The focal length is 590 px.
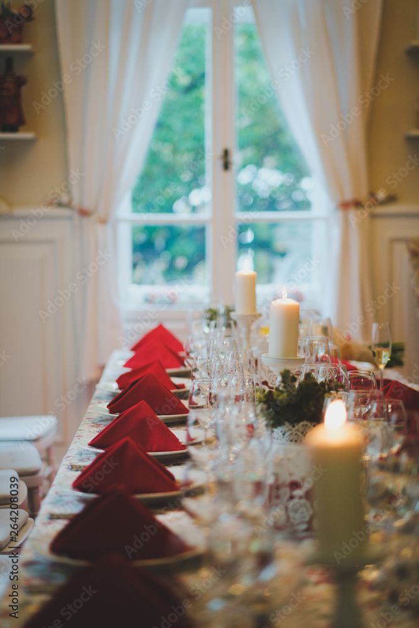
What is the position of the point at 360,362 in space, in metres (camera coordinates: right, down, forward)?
(0.56, 0.18, 2.20)

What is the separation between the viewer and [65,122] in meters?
3.32

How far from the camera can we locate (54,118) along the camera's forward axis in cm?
333

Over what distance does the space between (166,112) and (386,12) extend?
1378 mm

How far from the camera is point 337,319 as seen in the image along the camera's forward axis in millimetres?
3342

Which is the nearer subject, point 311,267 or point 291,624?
point 291,624

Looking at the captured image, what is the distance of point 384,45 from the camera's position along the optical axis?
338 centimetres

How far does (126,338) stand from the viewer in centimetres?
344

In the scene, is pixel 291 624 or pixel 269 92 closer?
pixel 291 624

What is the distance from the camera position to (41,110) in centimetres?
333

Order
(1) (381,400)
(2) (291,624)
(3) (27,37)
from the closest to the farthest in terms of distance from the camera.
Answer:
(2) (291,624)
(1) (381,400)
(3) (27,37)

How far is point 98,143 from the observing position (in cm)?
324

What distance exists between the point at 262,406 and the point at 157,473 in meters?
0.20

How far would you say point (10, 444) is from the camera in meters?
2.20

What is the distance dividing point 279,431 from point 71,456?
42cm

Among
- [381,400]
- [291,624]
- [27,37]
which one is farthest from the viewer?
[27,37]

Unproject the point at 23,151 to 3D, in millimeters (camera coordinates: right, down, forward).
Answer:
(-1049, -916, 3334)

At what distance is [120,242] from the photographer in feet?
11.8

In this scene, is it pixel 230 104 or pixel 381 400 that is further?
pixel 230 104

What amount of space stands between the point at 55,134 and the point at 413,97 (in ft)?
6.77

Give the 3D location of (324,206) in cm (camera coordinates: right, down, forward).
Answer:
(70, -65, 361)

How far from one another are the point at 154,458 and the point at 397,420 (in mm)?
386

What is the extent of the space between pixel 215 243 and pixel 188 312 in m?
1.33
